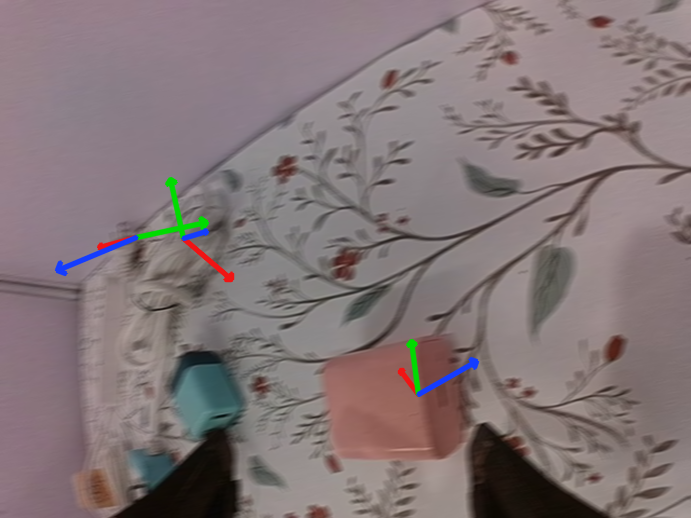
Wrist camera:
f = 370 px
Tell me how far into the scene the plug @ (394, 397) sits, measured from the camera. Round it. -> 4 inches
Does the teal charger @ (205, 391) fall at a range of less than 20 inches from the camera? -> yes
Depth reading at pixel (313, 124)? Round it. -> 8 inches
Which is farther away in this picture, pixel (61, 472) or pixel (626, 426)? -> pixel (61, 472)
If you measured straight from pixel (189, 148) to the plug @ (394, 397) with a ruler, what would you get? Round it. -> 9 inches
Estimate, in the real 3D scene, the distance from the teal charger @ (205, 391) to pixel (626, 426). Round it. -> 8 inches
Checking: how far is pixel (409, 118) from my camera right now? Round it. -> 6 inches
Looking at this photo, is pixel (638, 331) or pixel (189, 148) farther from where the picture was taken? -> pixel (189, 148)
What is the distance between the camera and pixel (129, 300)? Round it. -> 14 inches
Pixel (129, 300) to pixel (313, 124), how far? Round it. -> 12 inches
